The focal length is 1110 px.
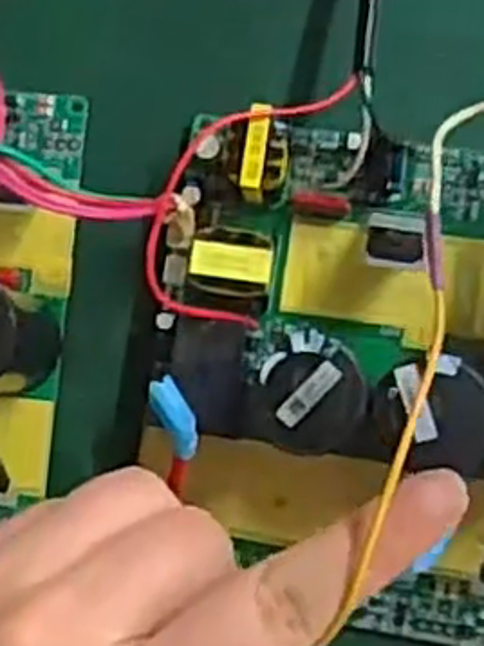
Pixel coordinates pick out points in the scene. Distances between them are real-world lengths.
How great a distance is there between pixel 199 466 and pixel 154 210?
83mm

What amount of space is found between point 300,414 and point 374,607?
78 millimetres

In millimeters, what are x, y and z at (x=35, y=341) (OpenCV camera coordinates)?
(-62, 6, 332)

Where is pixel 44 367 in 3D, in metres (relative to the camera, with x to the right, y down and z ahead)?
(-0.060, 0.013, 0.333)

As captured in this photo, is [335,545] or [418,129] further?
[418,129]

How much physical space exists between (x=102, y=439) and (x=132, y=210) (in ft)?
0.27

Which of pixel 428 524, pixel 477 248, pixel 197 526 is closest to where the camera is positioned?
pixel 428 524

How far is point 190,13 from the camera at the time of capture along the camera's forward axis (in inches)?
14.61

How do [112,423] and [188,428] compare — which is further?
[112,423]

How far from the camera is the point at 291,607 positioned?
22.7 cm

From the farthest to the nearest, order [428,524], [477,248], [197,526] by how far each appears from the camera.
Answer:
[477,248], [197,526], [428,524]

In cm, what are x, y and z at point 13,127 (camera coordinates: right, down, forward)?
(-7.0, -6.0, 33.5)

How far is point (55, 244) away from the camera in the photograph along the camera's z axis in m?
0.33

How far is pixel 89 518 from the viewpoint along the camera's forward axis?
0.846 ft

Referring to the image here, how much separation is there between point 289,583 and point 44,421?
12.7cm

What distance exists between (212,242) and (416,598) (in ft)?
0.38

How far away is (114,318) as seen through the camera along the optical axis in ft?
1.10

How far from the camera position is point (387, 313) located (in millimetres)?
326

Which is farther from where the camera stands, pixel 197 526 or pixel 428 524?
pixel 197 526

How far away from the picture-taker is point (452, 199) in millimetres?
325

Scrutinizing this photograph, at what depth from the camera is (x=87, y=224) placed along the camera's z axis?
1.089 feet

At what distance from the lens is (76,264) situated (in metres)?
0.33

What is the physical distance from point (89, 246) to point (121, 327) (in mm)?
26
